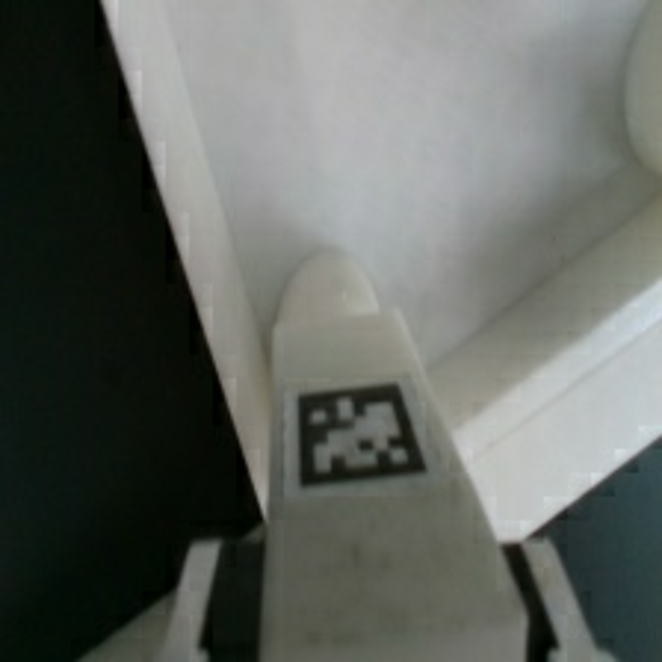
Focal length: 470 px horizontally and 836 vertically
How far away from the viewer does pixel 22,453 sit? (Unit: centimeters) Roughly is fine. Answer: Approximately 15 centimeters.
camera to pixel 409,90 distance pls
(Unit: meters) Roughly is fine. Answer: Its depth is about 0.13 meters.
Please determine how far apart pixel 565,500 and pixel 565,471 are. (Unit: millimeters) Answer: About 6 millimeters apart.
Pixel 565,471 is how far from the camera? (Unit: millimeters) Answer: The camera is 132 millimeters from pixel 565,471.
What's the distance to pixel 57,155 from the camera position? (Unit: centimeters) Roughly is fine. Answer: The camera is 13 centimeters from pixel 57,155.
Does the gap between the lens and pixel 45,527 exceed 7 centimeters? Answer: yes
